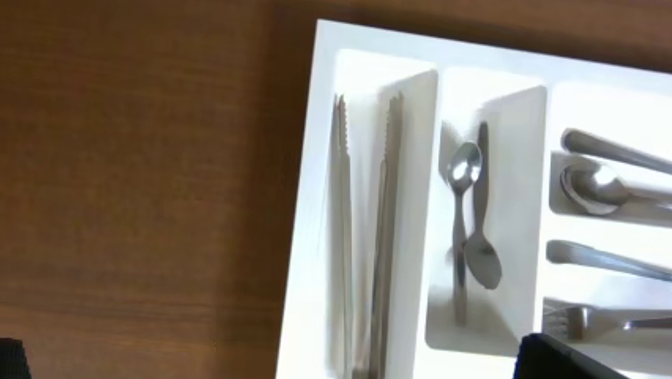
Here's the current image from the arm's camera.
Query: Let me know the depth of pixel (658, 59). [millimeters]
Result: 474
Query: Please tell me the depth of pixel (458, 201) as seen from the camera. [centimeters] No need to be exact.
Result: 42
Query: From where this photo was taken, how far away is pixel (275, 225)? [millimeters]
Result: 391
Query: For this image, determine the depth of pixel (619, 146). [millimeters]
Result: 449
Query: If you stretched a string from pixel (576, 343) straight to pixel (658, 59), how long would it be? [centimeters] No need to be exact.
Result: 26
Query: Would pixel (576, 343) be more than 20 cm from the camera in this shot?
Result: Yes
